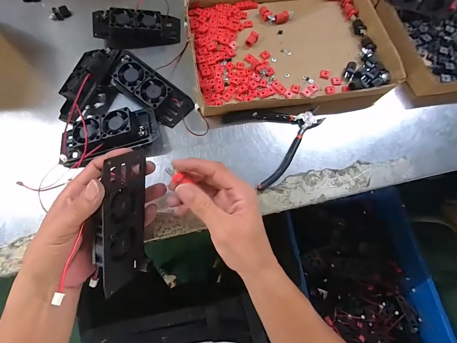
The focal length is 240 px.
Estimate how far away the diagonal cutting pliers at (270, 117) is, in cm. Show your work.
Edges: (221, 119), (325, 119)
Physical span across the view ≈ 15.1 cm
Span in the image = 325 - 221 = 104 px
Distance = focal length × physical span / span in the image = 240 × 15.1 / 104 = 34.8 cm
